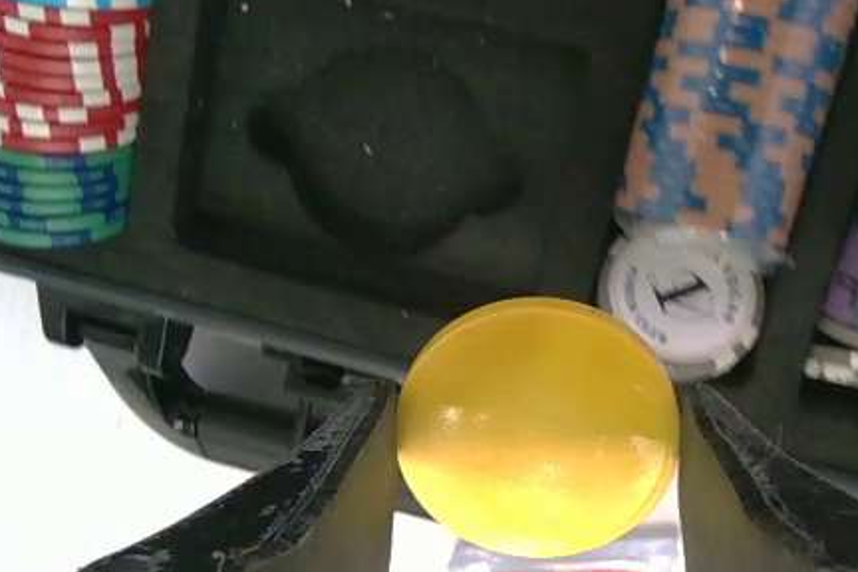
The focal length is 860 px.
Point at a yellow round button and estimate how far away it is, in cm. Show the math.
Position in the image: (535, 400)
Edges: (538, 298), (538, 557)
Apparent span = 557 - 298 = 259 px
Actual span ≈ 4.6 cm
Distance = focal length × actual span / apparent span = 860 × 4.6 / 259 = 15.3 cm
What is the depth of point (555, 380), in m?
0.140
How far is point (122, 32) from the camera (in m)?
0.193
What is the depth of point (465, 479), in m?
0.144
